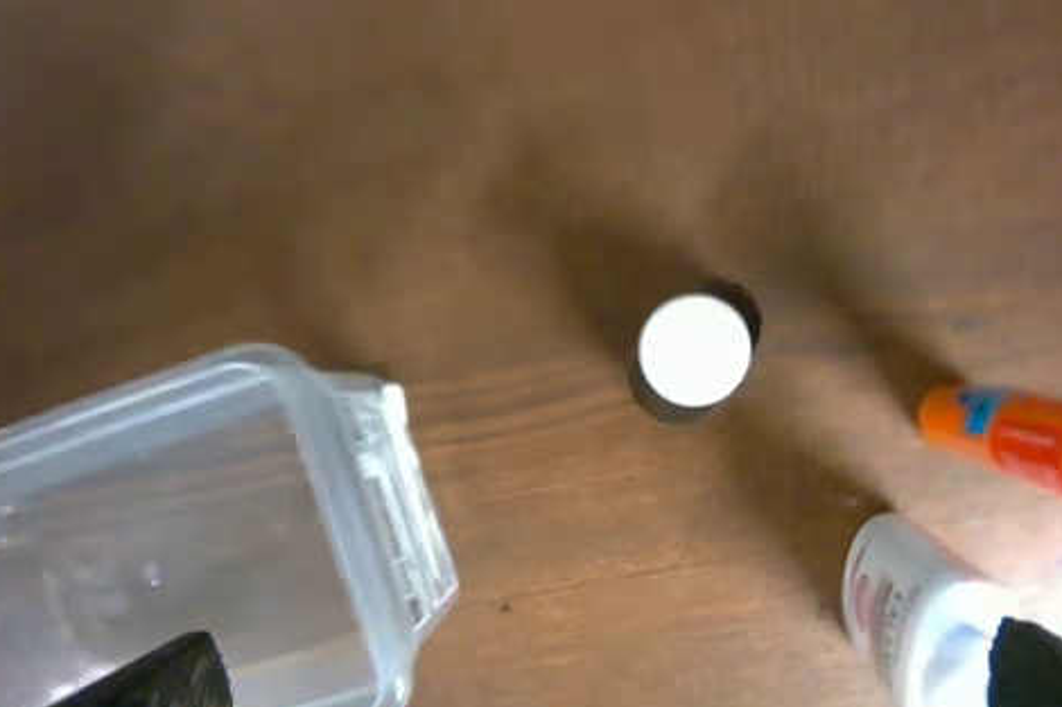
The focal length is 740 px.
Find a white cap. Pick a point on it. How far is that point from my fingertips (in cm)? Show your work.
Where the fingertips would meet: at (577, 673), depth ≈ 9.5 cm
White cap: at (697, 348), depth ≈ 19.7 cm
Ahead = object depth − fingertip depth = 19.7 − 9.5 = 10.2 cm
Right of the fingertips ≈ 3.2 cm
Down from the fingertips ≈ -5.0 cm
Distance = √(ahead² + right² + down²) = √(10.2² + 3.2² + (-5.0)²) = 11.8 cm
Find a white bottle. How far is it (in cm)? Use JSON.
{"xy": [923, 633], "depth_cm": 21.2}
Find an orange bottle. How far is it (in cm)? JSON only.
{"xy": [1015, 437], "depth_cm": 20.7}
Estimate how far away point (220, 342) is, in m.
0.34
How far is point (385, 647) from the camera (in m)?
0.23
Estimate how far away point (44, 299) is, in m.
0.35
